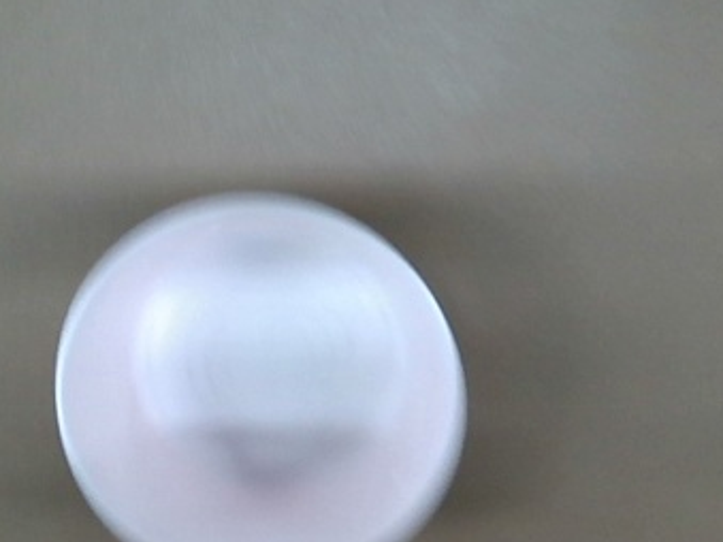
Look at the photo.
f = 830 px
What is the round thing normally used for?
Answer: Probably holding food
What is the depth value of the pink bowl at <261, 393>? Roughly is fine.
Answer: Approx. 278 mm
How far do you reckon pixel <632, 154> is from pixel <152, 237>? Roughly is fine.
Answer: Approx. 158 mm
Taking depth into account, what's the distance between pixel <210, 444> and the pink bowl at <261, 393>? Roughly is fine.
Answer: Approx. 24 mm
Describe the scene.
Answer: A pale, slightly pinkish round dish, which looks like a bowl, sits on a plain grey-brown surface. It is cut off by the bottom edge of the photo, and the whole image is blurry.
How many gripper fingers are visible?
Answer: There are no gripper fingers in view.
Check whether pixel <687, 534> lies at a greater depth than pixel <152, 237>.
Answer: Yes
